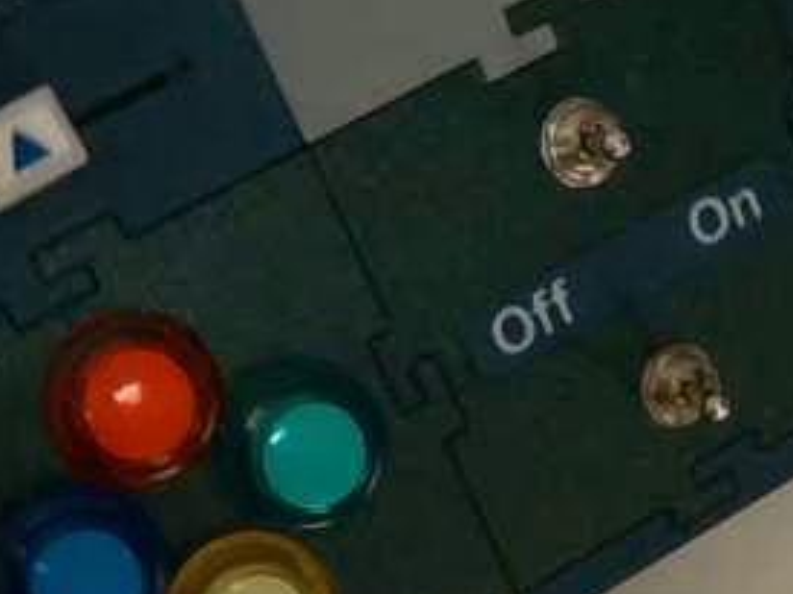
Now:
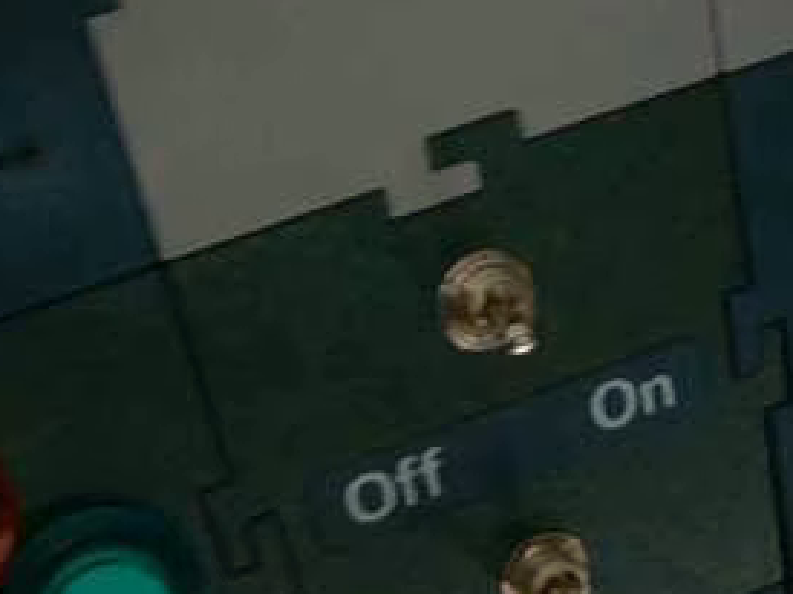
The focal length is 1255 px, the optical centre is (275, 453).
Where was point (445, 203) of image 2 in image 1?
[531, 63]
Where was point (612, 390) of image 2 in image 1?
[705, 209]
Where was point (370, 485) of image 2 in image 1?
[511, 319]
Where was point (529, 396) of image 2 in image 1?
[633, 223]
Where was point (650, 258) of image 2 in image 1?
[714, 87]
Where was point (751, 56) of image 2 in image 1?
out of view
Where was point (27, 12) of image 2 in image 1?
out of view
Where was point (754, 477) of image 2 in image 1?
out of view
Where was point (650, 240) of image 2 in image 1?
[711, 71]
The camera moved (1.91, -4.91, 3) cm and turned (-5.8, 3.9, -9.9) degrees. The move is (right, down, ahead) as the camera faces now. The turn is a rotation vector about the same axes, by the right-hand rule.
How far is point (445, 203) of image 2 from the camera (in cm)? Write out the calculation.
Match in image 1: (531, 63)
Lens distortion: small
Corrected for the turn = (531, 63) rotated by (5.8, -3.9, 9.9) degrees = (526, -30)
Disparity in y = -30 − 203 = -233 px
Pixels from centre = -30 − 453 = -483 px
Depth = (focal length × move down − pixels from centre × move ahead) ÷ disparity = (1255 × (-4.91) − (-483) × 3) ÷ (-233) = (-6162.05 − (-1449)) ÷ (-233) = -4713.05 ÷ (-233) = 20.2 cm
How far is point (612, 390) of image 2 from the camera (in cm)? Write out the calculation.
Match in image 1: (705, 209)
Lens distortion: small
Corrected for the turn = (705, 209) rotated by (5.8, -3.9, 9.9) degrees = (666, 153)
Disparity in y = 153 − 390 = -237 px
Pixels from centre = 153 − 453 = -300 px
Depth = (focal length × move down − pixels from centre × move ahead) ÷ disparity = (1255 × (-4.91) − (-300) × 3) ÷ (-237) = (-6162.05 − (-900)) ÷ (-237) = -5262.05 ÷ (-237) = 22.2 cm
